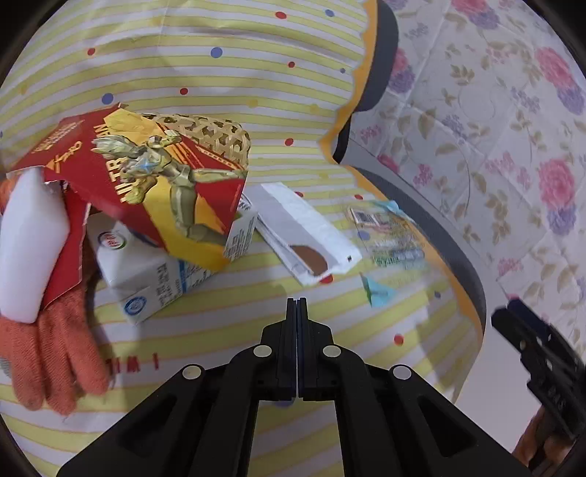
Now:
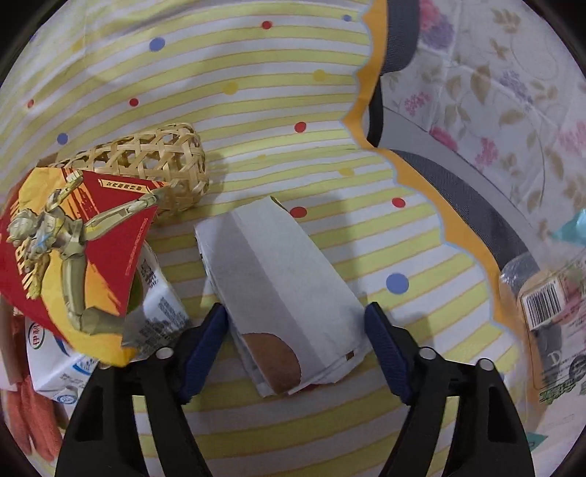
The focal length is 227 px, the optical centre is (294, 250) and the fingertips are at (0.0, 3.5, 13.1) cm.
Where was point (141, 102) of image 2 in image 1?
[189, 93]
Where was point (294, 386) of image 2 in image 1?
[324, 271]
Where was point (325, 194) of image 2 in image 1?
[312, 187]
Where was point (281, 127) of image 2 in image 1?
[275, 139]
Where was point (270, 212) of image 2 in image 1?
[285, 190]
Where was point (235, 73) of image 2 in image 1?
[259, 93]
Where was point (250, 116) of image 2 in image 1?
[258, 127]
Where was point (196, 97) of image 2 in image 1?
[228, 103]
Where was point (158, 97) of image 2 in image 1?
[203, 94]
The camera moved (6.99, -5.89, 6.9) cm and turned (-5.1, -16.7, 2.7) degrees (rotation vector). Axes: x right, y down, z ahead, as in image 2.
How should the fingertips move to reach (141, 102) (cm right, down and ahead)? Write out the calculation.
Match in image 1: (189, 93)
Lens distortion: too large to triangulate
Depth: about 14.0 cm
Right of the camera: about -14.3 cm
Down from the camera: about -13.7 cm
Offset = (right, down, depth) - fingertips = (-14.3, -13.7, 14.0) - (0.0, 3.5, 13.1) = (-14.3, -17.2, 0.9) cm
Between the fingers? no
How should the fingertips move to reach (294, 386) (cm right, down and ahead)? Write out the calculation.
Match in image 1: (324, 271)
Lens distortion: too large to triangulate
Depth: about 8.6 cm
Right of the camera: about 0.0 cm
Down from the camera: about 5.9 cm
Offset = (right, down, depth) - fingertips = (0.0, 5.9, 8.6) - (0.0, 3.5, 13.1) = (0.0, 2.4, -4.5) cm
Between the fingers? maybe
